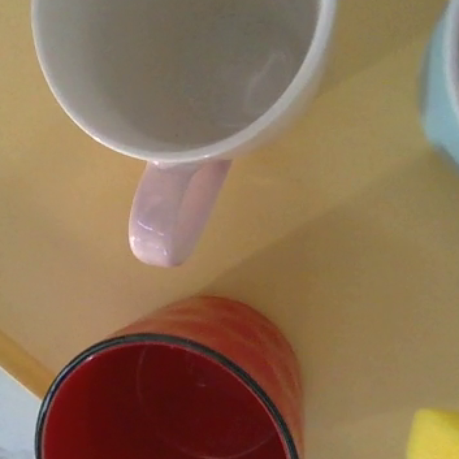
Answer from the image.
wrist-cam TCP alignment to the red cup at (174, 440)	0.1 cm left / 11.8 cm down
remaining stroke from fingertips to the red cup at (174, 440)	10.9 cm
